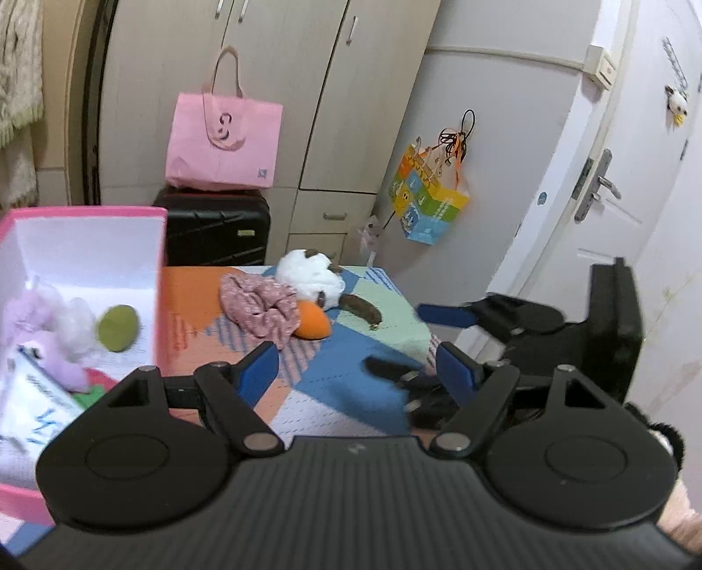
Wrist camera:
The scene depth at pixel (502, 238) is 0.795 metres.
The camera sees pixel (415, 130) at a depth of 1.127 metres.
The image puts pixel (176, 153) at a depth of 0.752 metres.
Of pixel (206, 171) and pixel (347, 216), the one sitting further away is pixel (347, 216).
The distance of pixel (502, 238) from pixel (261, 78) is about 0.837 metres.
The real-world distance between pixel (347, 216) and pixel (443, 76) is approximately 0.675 metres.
